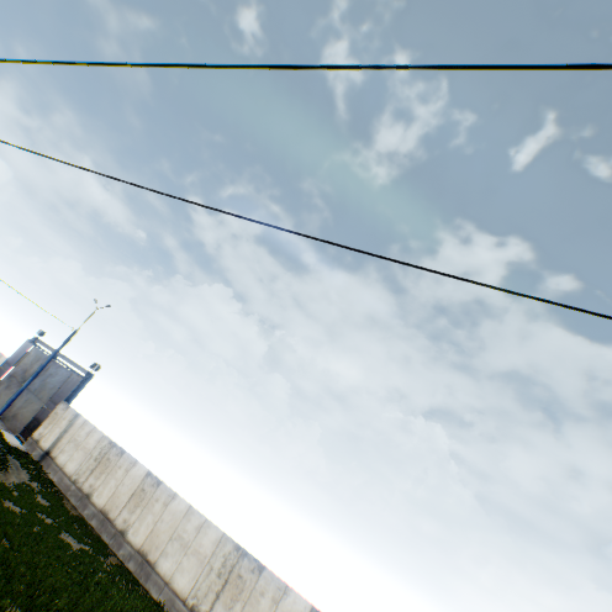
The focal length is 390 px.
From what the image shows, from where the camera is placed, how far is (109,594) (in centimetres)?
1425

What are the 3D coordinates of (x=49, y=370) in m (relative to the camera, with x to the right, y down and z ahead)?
(-20.36, 5.17, 30.27)

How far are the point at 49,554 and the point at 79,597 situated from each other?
2.75 m

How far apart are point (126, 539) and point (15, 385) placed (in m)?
19.6

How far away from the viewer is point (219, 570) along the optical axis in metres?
16.6

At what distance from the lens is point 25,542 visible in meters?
14.1

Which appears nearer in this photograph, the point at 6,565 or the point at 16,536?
the point at 6,565

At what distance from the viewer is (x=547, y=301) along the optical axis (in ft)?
10.2

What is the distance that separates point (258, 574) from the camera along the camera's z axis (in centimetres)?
1595

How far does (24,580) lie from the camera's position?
11.4 metres

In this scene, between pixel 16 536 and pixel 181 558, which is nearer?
pixel 16 536

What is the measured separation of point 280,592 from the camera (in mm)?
15280

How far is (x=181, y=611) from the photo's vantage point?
630 inches

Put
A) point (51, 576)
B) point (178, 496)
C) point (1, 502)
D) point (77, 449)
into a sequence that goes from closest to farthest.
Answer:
point (51, 576), point (1, 502), point (178, 496), point (77, 449)

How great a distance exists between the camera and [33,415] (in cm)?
2761

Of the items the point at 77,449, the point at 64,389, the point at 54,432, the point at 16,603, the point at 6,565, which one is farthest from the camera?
the point at 64,389

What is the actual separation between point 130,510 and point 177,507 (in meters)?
2.90

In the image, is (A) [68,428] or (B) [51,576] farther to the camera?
(A) [68,428]

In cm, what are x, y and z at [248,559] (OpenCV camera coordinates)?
(-246, 1065, 1643)

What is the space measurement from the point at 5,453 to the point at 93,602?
10760 millimetres

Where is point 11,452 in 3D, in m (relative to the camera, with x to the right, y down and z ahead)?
(-17.82, 8.86, 22.95)

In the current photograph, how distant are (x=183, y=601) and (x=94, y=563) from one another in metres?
4.01

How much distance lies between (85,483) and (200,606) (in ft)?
34.2
